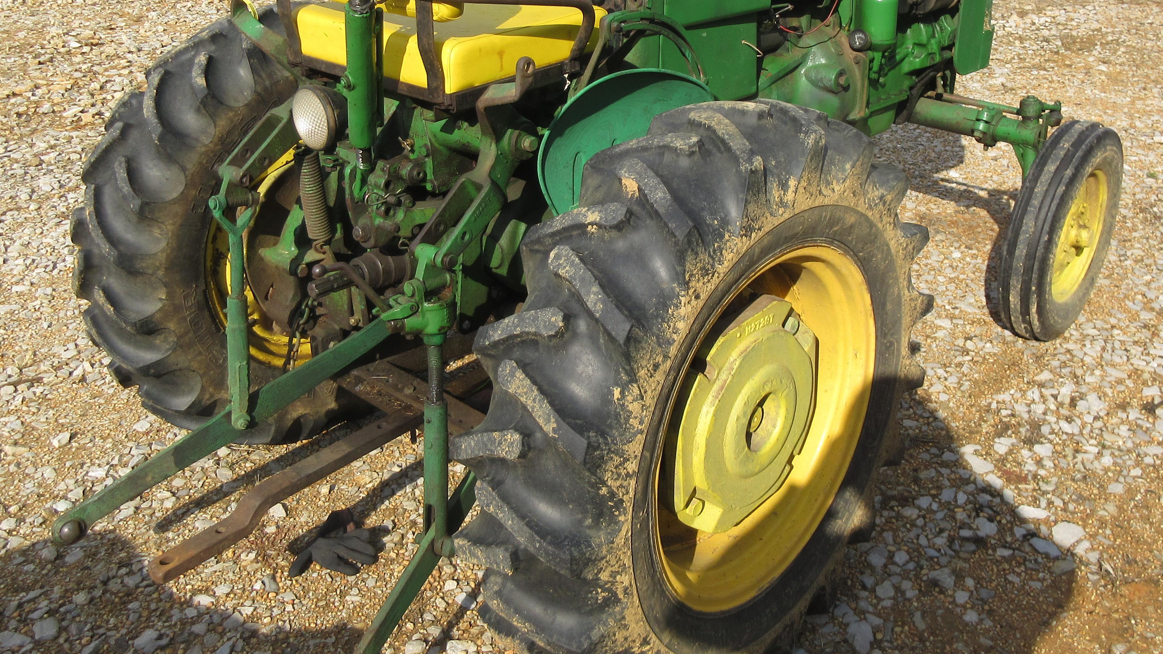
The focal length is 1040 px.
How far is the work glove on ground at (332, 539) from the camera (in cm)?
268.9
